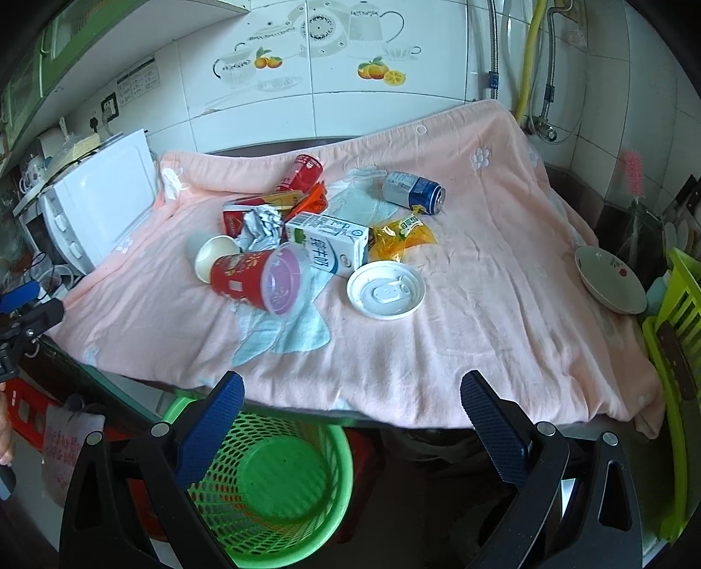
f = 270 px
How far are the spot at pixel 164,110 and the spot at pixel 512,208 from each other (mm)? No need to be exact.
865
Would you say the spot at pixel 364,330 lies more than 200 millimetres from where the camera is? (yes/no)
Yes
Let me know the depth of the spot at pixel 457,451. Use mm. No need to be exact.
540
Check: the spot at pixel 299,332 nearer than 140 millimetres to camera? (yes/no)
No
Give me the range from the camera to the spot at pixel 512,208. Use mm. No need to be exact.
439
